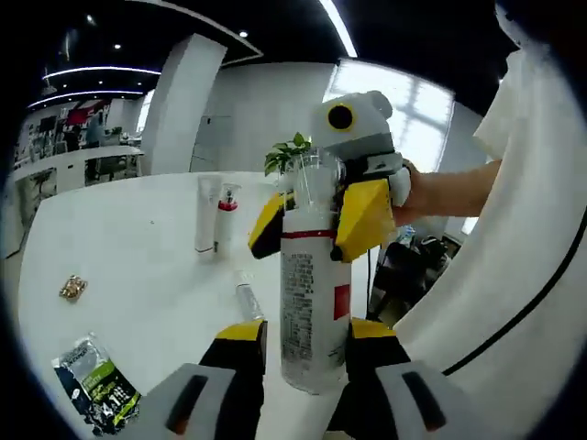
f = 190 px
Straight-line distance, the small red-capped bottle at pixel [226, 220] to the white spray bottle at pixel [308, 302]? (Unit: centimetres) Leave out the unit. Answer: 33.4
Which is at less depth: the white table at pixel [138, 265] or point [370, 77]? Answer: white table at pixel [138, 265]
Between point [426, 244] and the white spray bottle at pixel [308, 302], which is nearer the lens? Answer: white spray bottle at pixel [308, 302]
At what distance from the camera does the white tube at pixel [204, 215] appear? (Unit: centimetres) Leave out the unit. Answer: 33.3
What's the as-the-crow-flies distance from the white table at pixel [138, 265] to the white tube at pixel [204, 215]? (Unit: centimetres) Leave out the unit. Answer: 18.4
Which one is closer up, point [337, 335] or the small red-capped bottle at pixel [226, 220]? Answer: point [337, 335]
